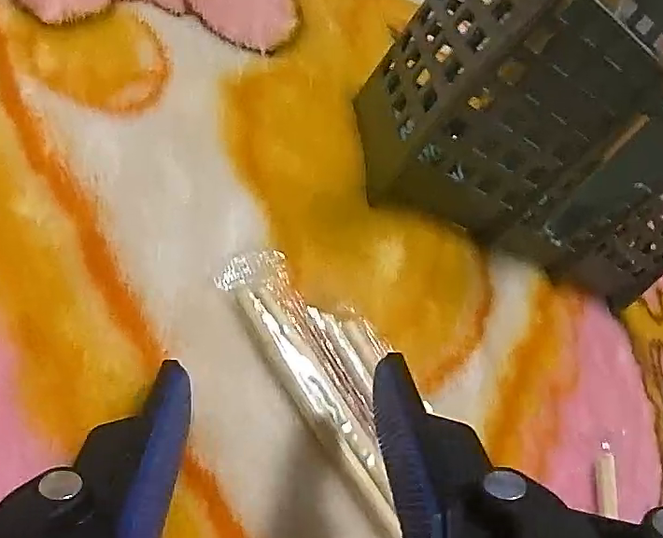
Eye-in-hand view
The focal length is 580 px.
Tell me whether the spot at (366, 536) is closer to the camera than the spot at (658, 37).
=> yep
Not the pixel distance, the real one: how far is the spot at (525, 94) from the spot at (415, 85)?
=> 4.5 centimetres
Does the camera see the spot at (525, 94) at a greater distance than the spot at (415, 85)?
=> nope
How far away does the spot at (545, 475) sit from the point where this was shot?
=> 18.3 centimetres
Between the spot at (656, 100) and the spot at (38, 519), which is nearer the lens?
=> the spot at (38, 519)
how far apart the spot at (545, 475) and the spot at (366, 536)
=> 8.2 centimetres
